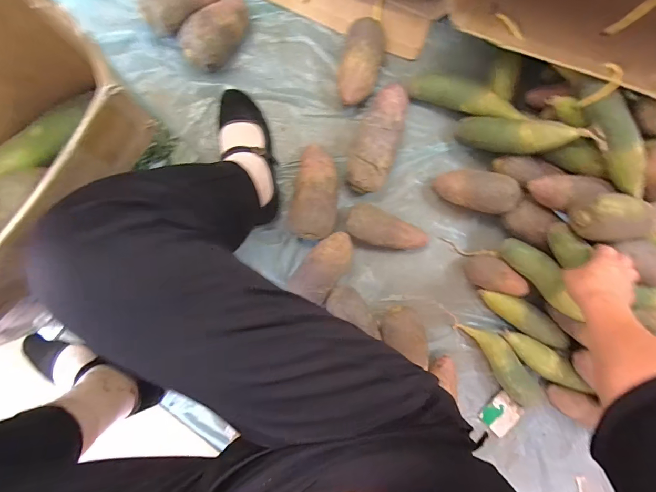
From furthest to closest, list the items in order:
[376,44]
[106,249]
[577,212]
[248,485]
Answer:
[376,44] > [577,212] > [248,485] > [106,249]

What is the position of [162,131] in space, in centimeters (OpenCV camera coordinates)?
(-18.6, -12.9, 39.7)

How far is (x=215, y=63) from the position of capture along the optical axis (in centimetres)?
59.5

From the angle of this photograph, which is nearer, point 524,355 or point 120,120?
point 120,120

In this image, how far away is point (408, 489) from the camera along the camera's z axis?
0.245 metres

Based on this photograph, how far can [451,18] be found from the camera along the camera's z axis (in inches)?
22.86

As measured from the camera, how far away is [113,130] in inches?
11.89

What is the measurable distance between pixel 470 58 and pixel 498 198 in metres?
0.293

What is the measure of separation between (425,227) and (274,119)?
35.2 centimetres

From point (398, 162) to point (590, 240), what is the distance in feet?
1.139

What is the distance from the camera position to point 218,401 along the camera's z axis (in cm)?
30.4

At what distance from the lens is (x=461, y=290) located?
0.699 meters

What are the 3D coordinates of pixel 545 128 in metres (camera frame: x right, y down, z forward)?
(0.358, -0.193, 0.579)

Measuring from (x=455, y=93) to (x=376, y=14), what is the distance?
0.219 m

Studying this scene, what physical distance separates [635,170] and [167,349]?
71.4 cm

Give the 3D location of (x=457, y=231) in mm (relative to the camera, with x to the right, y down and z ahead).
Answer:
(251, -29, 688)

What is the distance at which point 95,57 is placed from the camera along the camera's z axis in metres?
0.276

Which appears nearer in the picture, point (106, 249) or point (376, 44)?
point (106, 249)

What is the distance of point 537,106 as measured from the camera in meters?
0.701

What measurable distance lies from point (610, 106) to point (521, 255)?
0.872 ft

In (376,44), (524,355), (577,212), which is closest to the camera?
(577,212)

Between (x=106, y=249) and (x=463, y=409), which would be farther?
(x=463, y=409)

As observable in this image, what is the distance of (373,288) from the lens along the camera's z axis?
0.682 metres
